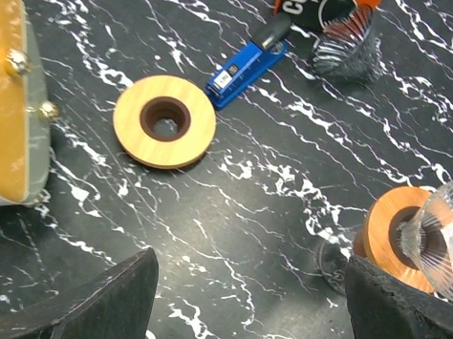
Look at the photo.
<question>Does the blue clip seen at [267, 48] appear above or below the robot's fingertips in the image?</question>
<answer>Above</answer>
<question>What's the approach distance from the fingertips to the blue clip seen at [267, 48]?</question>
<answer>15.3 inches</answer>
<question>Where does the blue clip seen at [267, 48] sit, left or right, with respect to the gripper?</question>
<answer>Right</answer>
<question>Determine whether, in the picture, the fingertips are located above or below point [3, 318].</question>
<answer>Above</answer>
